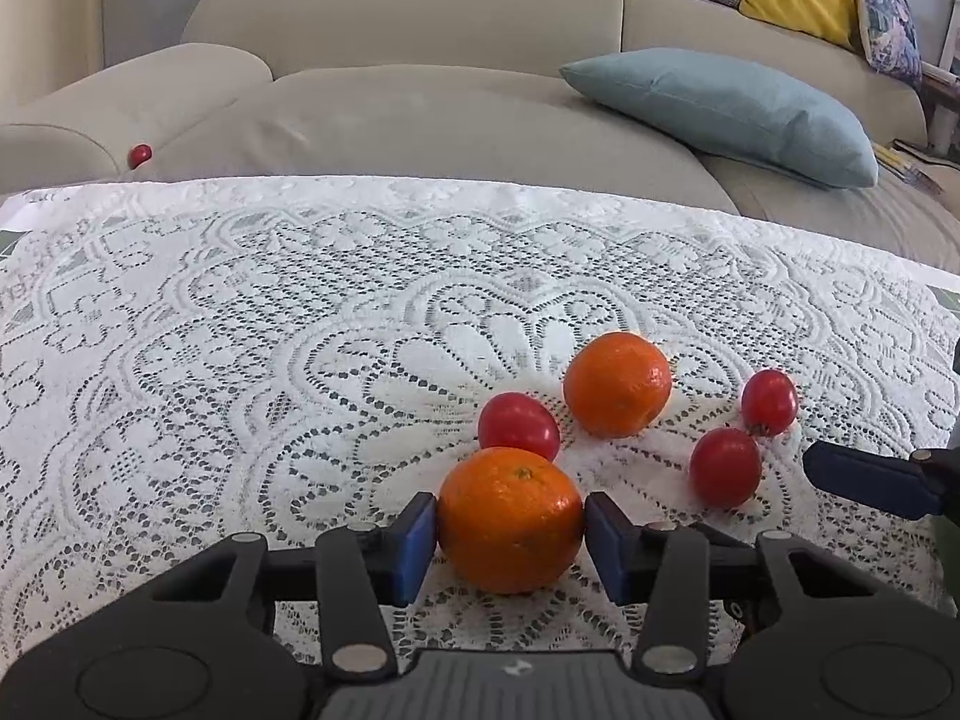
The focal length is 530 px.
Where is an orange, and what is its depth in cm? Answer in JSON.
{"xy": [511, 518], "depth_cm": 13.9}
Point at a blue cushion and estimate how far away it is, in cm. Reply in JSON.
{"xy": [727, 107], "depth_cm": 58.0}
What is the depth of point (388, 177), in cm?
42.0
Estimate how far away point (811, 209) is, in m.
0.555
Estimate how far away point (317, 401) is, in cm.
21.5
